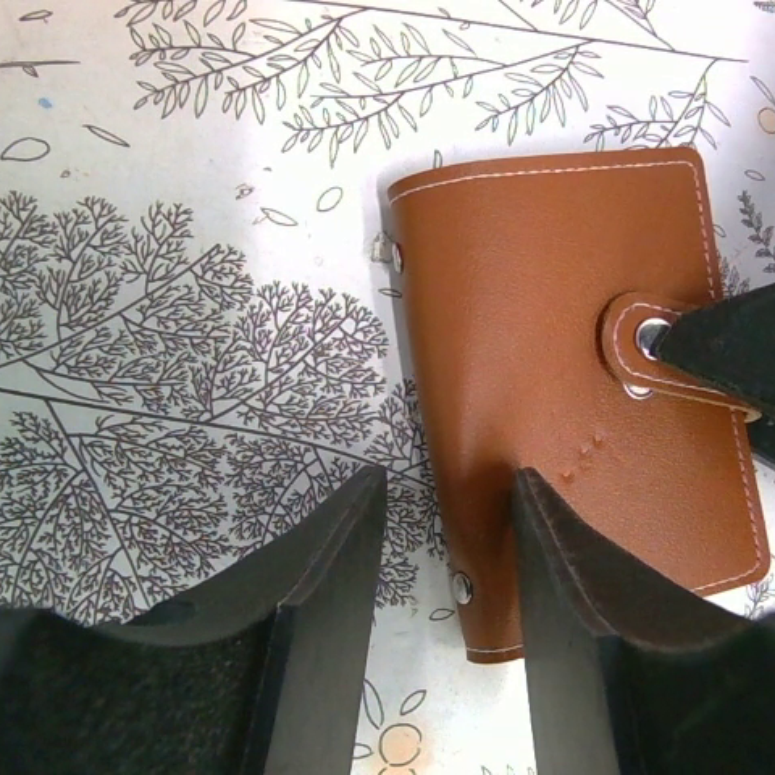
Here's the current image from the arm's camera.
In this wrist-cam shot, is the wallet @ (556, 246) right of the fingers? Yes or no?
Yes.

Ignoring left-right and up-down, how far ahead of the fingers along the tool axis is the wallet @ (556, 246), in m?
0.043

